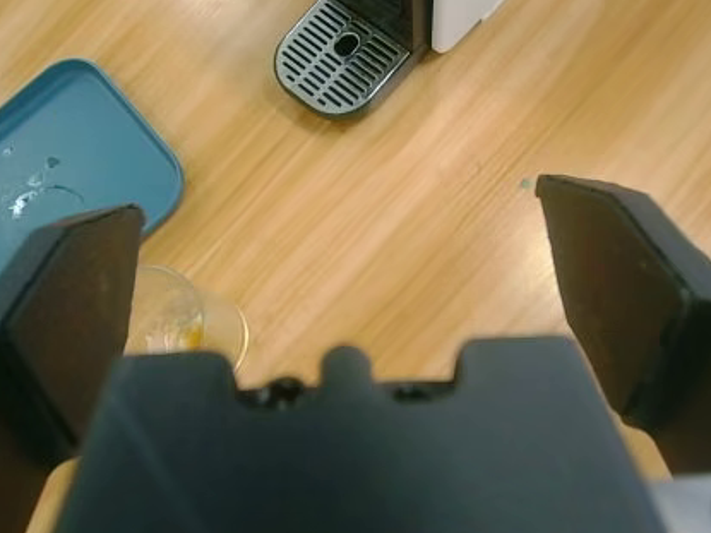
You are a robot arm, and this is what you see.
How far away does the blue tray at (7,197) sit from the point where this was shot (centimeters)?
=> 39.1
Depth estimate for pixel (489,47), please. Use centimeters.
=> 37.0
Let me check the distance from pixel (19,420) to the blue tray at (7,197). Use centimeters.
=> 39.3
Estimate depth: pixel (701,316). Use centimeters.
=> 7.3
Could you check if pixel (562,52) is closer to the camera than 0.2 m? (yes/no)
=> no
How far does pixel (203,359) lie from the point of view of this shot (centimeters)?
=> 5.9
